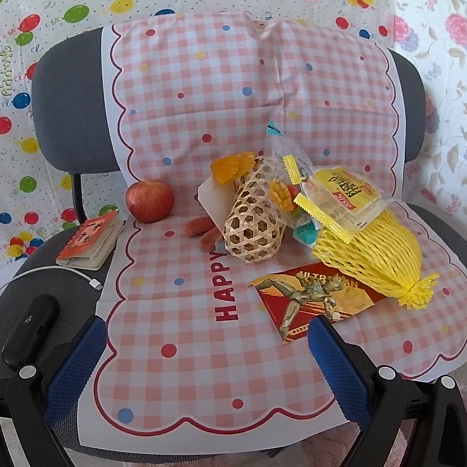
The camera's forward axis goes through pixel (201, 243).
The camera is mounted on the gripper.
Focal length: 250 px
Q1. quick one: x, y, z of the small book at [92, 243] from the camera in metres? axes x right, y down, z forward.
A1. (-0.158, -0.007, 0.329)

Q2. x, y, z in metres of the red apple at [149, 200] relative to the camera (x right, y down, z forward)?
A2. (-0.088, -0.075, 0.387)

